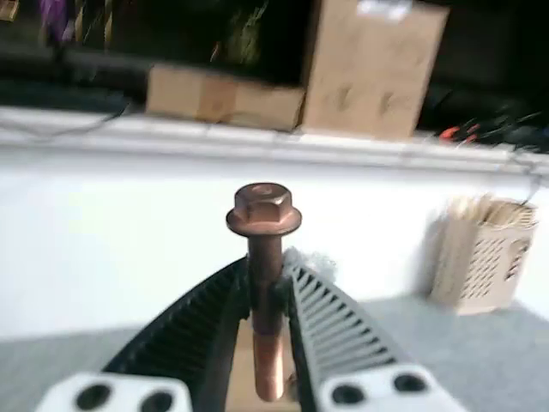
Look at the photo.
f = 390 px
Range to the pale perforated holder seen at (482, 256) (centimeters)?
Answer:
~59.8 cm.
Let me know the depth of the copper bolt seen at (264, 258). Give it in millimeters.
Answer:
~117 mm.
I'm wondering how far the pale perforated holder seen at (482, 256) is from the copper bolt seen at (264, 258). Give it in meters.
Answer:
~0.583 m.
